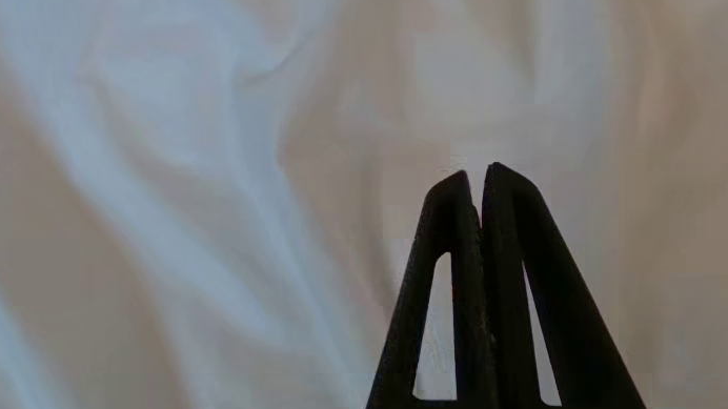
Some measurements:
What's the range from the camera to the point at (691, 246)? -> 9.0 inches.
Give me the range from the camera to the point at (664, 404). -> 8.3 inches.
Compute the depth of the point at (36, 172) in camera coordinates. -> 9.8 inches.
